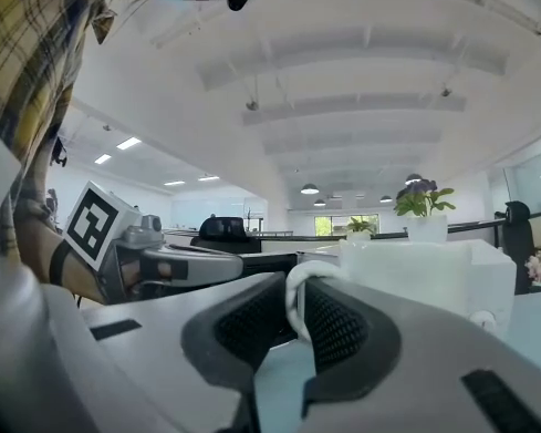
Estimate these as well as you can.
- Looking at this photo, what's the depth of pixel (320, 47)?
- approximately 5.4 feet
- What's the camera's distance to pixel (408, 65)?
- approximately 4.9 feet
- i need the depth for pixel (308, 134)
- approximately 13.0 feet
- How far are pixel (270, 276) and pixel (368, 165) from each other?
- approximately 19.1 feet
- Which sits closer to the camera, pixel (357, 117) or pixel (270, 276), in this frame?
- pixel (270, 276)
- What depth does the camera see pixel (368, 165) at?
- approximately 15.3 feet
